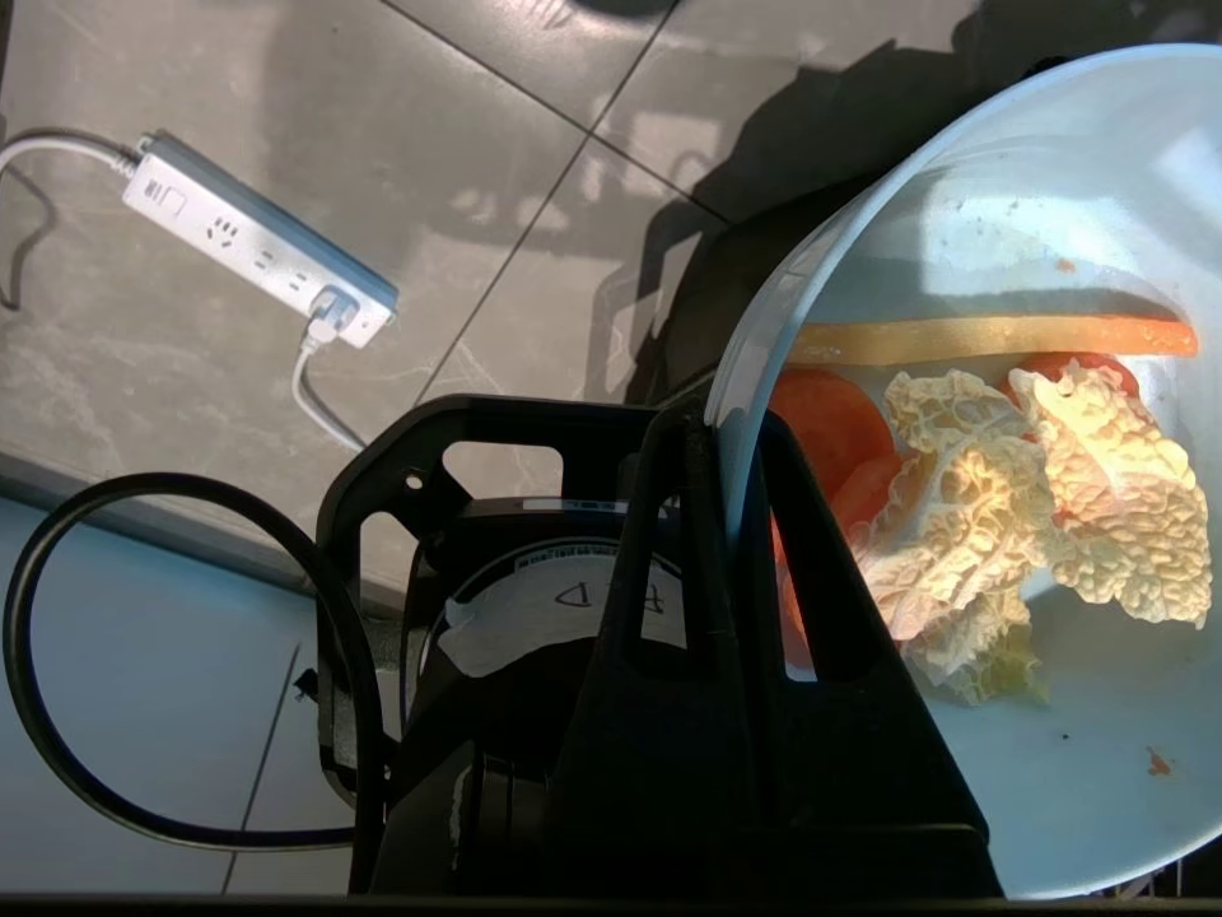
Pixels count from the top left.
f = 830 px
Q: Tell me if the white power strip located at (183, 192) would slide into a 10 centimetres opening without touching the sides. Reply YES or NO.
A: YES
Q: Need depth of the white power strip located at (183, 192) from the camera. Answer in a sentence.
A: Along the camera's viewing axis, the white power strip located at (183, 192) is 61.3 centimetres out.
